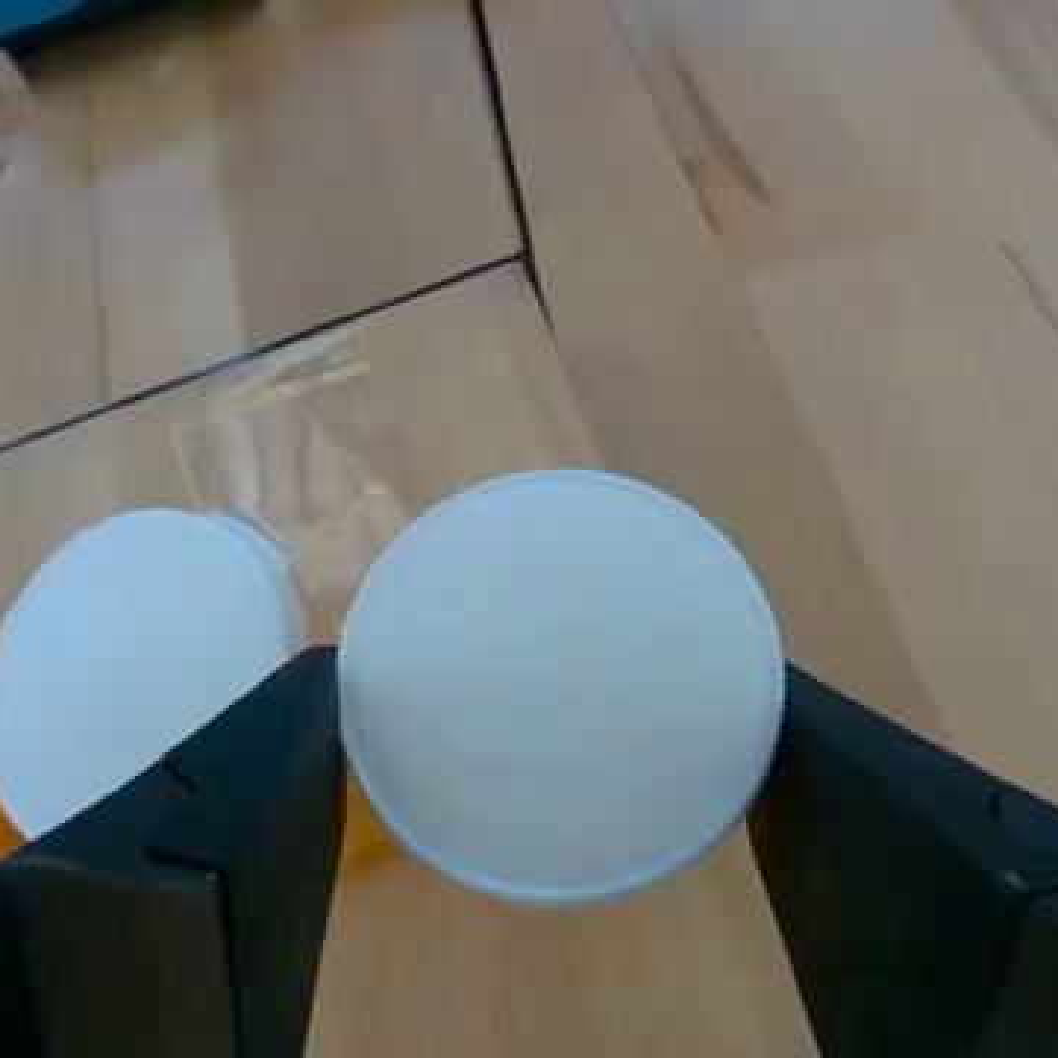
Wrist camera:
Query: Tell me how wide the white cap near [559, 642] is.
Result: The white cap near [559, 642] has a width of 1.7 in.
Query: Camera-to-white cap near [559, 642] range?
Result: The estimated depth of the white cap near [559, 642] from the camera is 3.9 in.
